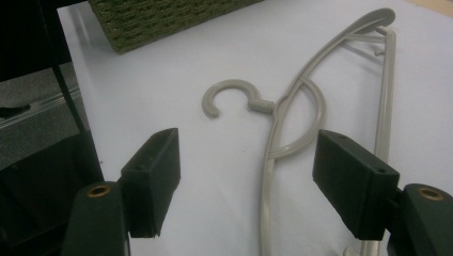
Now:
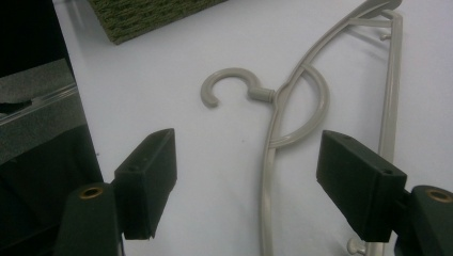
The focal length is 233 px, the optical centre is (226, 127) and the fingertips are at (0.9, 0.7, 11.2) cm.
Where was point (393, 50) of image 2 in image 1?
[387, 66]
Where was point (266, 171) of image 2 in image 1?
[265, 181]
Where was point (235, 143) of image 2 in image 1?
[235, 153]
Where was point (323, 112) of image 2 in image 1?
[320, 124]
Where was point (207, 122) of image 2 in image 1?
[208, 132]
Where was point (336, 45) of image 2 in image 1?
[332, 59]
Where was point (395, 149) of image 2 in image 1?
[389, 160]
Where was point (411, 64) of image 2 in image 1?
[404, 79]
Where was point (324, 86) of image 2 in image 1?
[321, 99]
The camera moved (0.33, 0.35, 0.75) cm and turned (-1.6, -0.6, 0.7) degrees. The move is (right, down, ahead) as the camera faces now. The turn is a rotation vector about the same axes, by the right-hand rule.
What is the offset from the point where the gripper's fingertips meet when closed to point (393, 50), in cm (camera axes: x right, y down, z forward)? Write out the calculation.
Same point in image 1: (387, 66)
Lens distortion: small
Corrected for the turn = (387, 66) rotated by (1.6, 0.6, -0.7) degrees = (391, 57)
Disparity in y = 57 - 50 = 7 px, too small to triangulate
Estimated depth ≈ 26.3 cm
Right of the camera ≈ 19.1 cm
Down from the camera ≈ -8.8 cm
Offset = (right, down, depth) - fingertips = (19.1, -8.8, 26.3) - (0.9, 0.7, 11.2) = (18.2, -9.5, 15.1) cm
Between the fingers? no
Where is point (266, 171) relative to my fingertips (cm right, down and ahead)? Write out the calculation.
Same point in image 1: (265, 181)
Lens distortion: small
Corrected for the turn = (265, 181) rotated by (1.6, 0.6, -0.7) degrees = (268, 174)
Disparity in y = 174 - 171 = 3 px, too small to triangulate
Estimated depth ≈ 19.8 cm
Right of the camera = (x - centre x) · depth / focal length = (266 - 226) · 19.8 / 233 = 3.4 cm
Down from the camera = (y - centre y) · depth / focal length = (171 - 127) · 19.8 / 233 = 3.7 cm
Offset = (right, down, depth) - fingertips = (3.4, 3.7, 19.8) - (0.9, 0.7, 11.2) = (2.5, 3.0, 8.6) cm
Between the fingers? no
